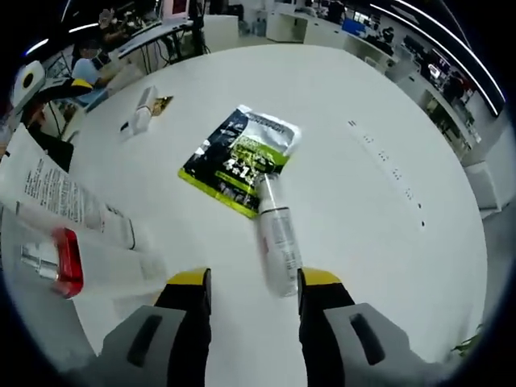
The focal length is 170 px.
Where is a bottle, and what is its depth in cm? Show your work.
Location: (276, 230)
Edges: (262, 237), (293, 232)
Apparent size = sqrt((293 - 262)^2 + (237 - 232)^2) = 31 px
Real size: about 3.0 cm
Depth = focal length * real size / apparent size = 170 * 3.0 / 31 = 16.5 cm
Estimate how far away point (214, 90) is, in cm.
29.6
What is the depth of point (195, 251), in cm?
17.0
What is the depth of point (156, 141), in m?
0.236
